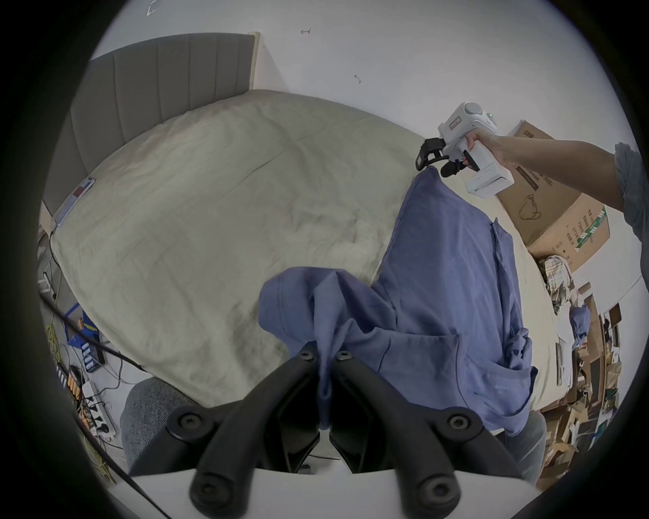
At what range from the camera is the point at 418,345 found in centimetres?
18.0

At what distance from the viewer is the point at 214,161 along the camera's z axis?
28.6 centimetres

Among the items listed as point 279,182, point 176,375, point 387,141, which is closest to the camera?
point 176,375

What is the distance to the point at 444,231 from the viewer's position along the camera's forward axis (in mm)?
313

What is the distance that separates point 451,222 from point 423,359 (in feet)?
0.98

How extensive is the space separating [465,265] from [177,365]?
424mm

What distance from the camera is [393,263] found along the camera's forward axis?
0.25 meters

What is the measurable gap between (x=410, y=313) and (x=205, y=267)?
0.24 meters

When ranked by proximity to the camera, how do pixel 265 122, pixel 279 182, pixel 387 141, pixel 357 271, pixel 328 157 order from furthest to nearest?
pixel 387 141, pixel 265 122, pixel 328 157, pixel 279 182, pixel 357 271

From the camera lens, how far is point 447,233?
12.30 inches

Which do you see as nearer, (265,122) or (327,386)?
(327,386)

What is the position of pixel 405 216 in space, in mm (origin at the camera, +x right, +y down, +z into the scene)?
(142, -78, 313)

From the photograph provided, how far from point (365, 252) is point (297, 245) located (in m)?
0.09

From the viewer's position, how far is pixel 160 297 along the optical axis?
0.489ft

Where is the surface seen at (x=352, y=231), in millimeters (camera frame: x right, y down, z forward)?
(37, -39, 260)

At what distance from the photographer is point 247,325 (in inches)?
6.41

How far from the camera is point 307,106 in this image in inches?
24.40

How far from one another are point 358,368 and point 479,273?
347 millimetres

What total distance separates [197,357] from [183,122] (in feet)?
2.20

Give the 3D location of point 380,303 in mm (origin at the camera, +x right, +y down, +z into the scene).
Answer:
(57, 45, 188)

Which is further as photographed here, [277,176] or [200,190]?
[277,176]

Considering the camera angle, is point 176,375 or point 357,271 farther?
point 357,271

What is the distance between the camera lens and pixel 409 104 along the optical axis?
71.4cm
